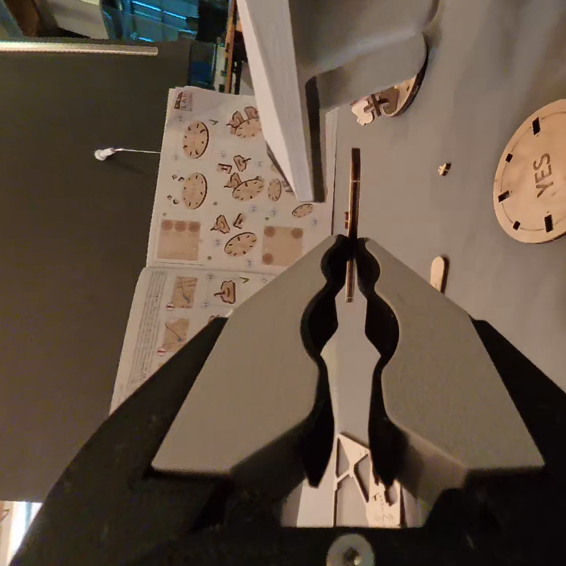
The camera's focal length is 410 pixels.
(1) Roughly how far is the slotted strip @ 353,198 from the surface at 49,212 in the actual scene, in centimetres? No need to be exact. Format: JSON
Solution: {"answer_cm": 41}
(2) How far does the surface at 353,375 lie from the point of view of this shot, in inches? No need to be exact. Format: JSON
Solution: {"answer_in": 12}
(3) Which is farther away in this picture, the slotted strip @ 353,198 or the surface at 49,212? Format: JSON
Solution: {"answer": "surface at 49,212"}
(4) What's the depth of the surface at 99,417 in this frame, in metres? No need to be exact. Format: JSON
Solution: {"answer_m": 0.41}
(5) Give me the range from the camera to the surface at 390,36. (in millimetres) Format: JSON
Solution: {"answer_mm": 121}
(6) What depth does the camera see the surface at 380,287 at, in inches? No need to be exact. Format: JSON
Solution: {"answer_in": 4}
